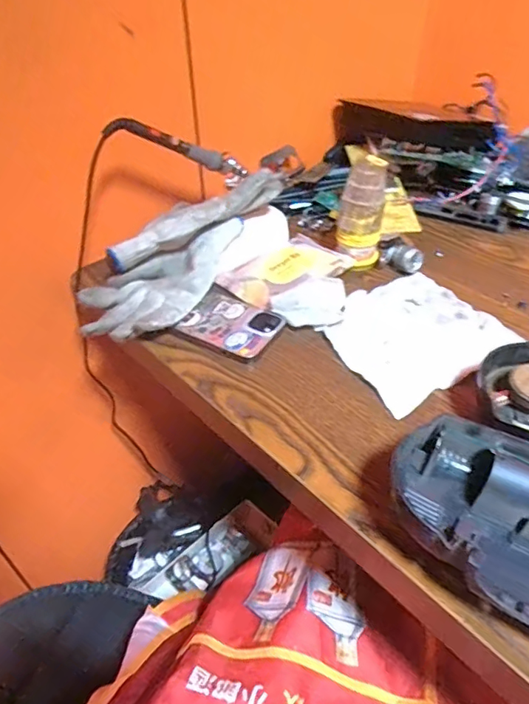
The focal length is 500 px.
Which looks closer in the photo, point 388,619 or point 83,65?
point 83,65

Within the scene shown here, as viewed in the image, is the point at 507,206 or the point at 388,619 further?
the point at 507,206

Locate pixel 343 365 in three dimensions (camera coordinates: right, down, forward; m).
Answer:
(0.073, 0.013, 0.462)

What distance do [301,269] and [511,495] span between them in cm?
30.5

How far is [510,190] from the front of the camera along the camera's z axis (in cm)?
66.1

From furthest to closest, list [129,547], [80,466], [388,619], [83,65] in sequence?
[129,547], [80,466], [388,619], [83,65]

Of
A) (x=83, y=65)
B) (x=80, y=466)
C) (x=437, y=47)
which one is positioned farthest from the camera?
(x=437, y=47)

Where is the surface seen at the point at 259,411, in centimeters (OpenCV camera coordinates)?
(-0.4, 5.1, 42.6)

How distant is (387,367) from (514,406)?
0.112m

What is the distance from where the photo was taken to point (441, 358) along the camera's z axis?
0.467m

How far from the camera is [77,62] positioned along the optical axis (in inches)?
16.05

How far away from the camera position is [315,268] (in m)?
0.542

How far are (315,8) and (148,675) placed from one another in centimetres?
80.5

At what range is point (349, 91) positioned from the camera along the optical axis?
75.5 cm

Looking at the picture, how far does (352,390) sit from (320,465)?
8.5 cm

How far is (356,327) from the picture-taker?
1.621ft

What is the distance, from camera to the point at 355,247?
0.560 meters

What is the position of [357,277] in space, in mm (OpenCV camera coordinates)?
(107, -85, 570)

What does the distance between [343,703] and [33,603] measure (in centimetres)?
31.2

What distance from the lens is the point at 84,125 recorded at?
445 mm

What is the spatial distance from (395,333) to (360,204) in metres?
0.151

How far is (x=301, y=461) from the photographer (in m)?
0.389

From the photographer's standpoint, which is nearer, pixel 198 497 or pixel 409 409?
pixel 409 409
